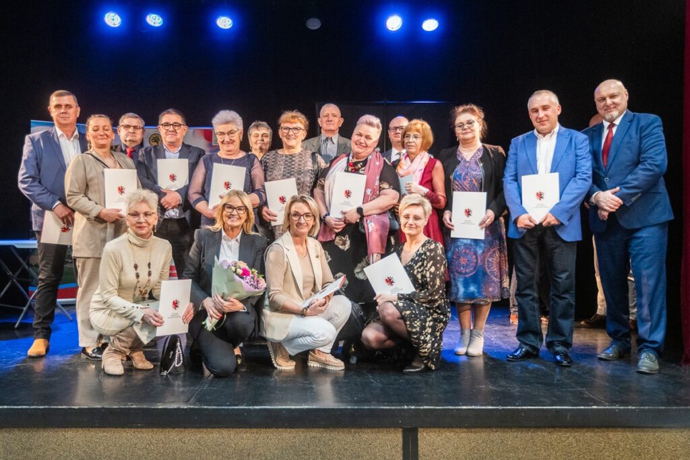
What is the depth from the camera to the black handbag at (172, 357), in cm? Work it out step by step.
Edges: (171, 334), (171, 374)
Actual span parallel to the image plane ≈ 24.0 cm
Apparent span = 374 - 334 = 40 px
Focal length ≈ 520 px
Distance = focal length * actual span / apparent span = 520 * 24.0 / 40 = 312.0 cm
